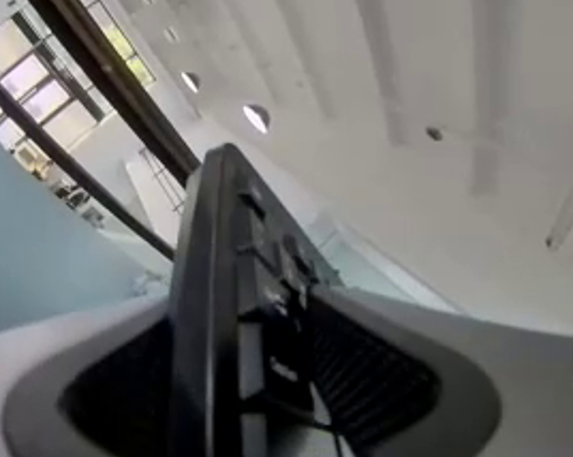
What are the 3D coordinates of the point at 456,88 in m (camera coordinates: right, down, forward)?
(1.891, -1.417, 3.080)

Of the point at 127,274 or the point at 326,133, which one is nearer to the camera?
the point at 127,274

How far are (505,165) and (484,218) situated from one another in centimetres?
105.8

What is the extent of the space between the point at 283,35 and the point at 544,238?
15.323 ft

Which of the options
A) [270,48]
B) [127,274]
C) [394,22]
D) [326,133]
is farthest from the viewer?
[326,133]

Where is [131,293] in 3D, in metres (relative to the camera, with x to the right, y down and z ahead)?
(-0.271, 0.127, 0.552)

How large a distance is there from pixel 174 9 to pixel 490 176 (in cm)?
633.4

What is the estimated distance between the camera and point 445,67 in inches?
116.13

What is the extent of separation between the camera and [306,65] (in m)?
4.547

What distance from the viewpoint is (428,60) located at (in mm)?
3044

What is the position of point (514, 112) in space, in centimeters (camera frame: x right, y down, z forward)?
(231.1, -102.2, 275.0)

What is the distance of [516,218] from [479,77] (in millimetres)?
2106

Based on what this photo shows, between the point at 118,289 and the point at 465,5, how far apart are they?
3280 mm

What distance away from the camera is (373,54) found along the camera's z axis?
351.7 centimetres

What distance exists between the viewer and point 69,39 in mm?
441

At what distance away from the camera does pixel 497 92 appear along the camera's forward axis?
2733 mm

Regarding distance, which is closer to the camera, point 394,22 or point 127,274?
point 127,274

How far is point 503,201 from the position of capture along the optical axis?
3860 millimetres

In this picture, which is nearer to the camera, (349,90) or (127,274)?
(127,274)

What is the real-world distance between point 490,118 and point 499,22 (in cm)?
111.7

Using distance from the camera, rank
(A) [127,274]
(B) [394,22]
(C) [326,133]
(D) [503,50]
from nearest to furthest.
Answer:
1. (A) [127,274]
2. (D) [503,50]
3. (B) [394,22]
4. (C) [326,133]

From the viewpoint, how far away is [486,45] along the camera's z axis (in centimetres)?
241.5

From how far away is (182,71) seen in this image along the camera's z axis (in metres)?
6.442
